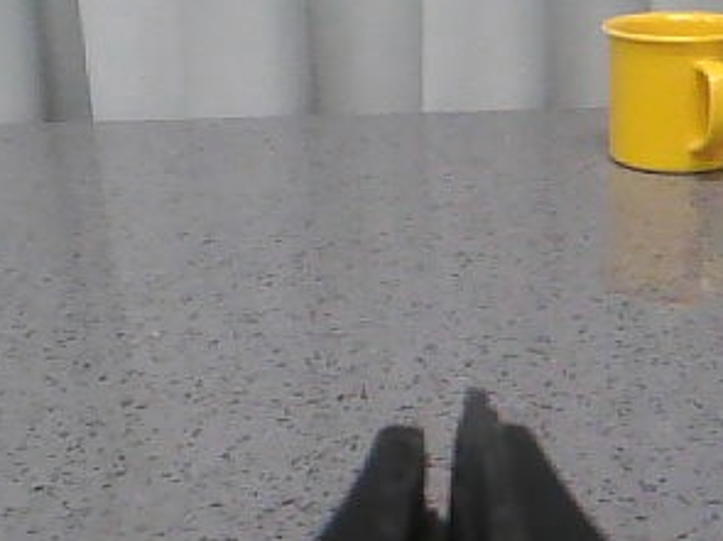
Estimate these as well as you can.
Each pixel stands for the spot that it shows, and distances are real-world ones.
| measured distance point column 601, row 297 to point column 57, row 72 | 42.8 cm. |
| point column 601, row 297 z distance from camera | 42.6 cm. |
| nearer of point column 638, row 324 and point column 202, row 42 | Point column 638, row 324. |
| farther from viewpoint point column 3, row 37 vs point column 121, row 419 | Point column 3, row 37. |
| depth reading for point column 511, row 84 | 71.0 cm. |
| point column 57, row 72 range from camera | 73.5 cm. |
